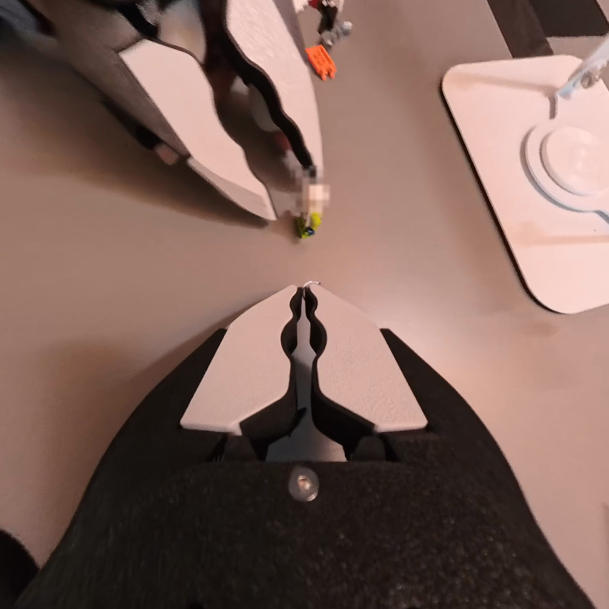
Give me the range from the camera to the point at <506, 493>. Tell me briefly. The depth of the point at <506, 493> is 5 cm.
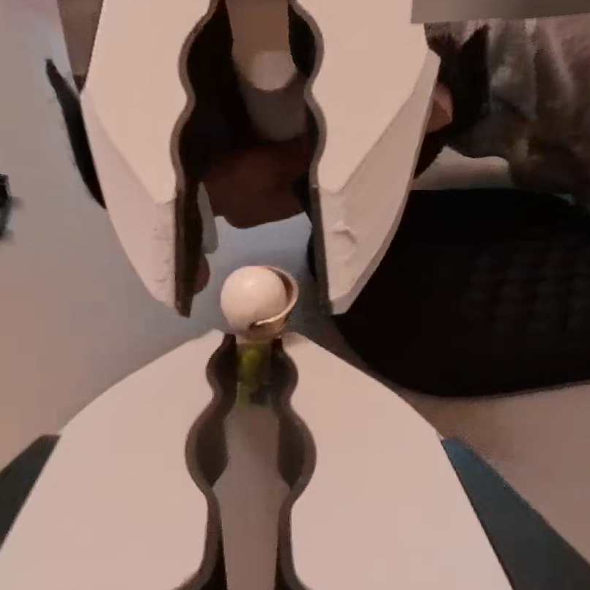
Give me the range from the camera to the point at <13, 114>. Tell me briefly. The depth of the point at <13, 114> is 34 cm.
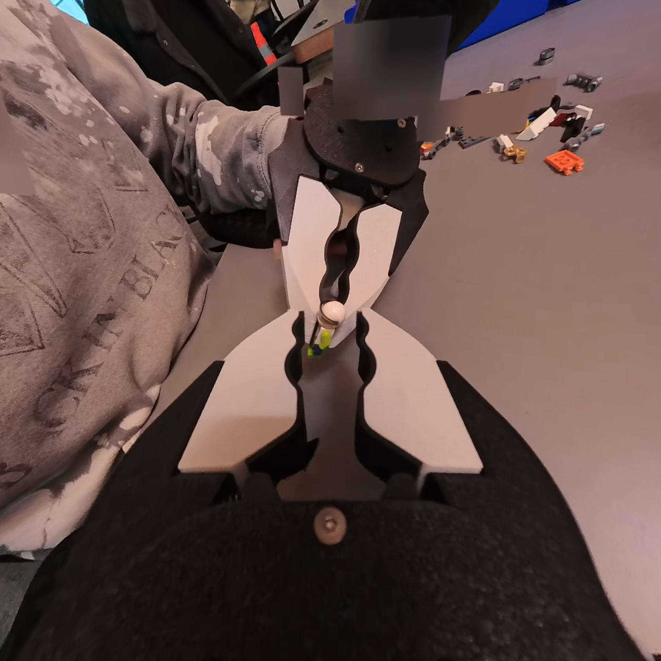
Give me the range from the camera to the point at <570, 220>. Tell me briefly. The depth of the point at <570, 220> is 21 cm.
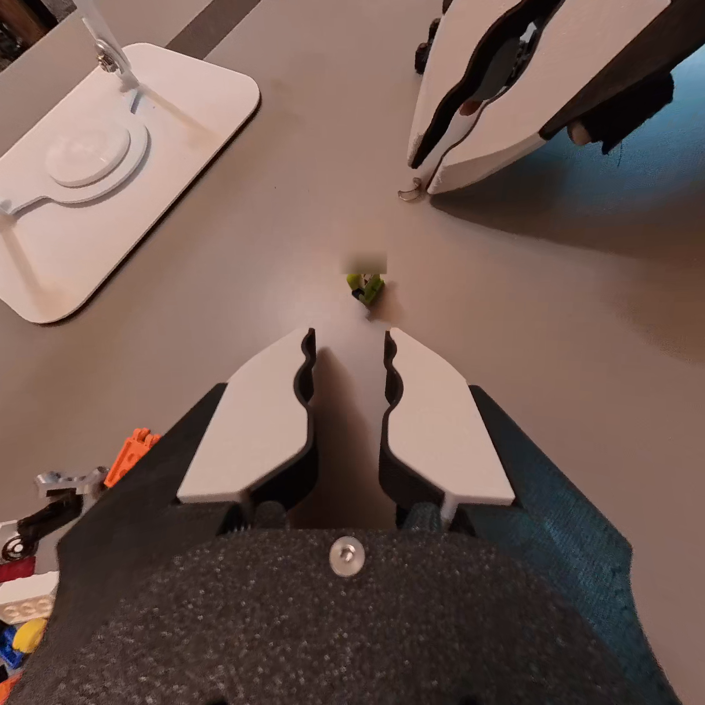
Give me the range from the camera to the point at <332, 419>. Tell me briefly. The depth of the point at <332, 419> is 14 cm.
